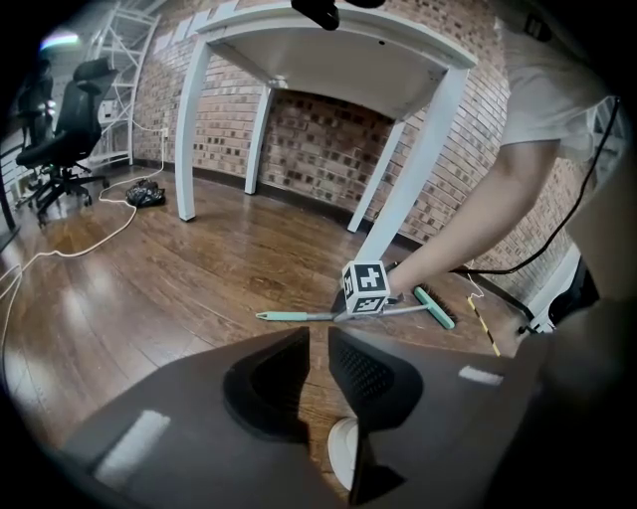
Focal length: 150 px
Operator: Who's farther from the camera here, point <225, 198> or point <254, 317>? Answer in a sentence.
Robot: Point <225, 198>, it's more distant.
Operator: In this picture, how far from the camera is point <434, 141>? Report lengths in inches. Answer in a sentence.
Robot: It's 9.3 in away.
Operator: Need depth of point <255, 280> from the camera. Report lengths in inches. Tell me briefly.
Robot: Somewhere near 16.4 in.
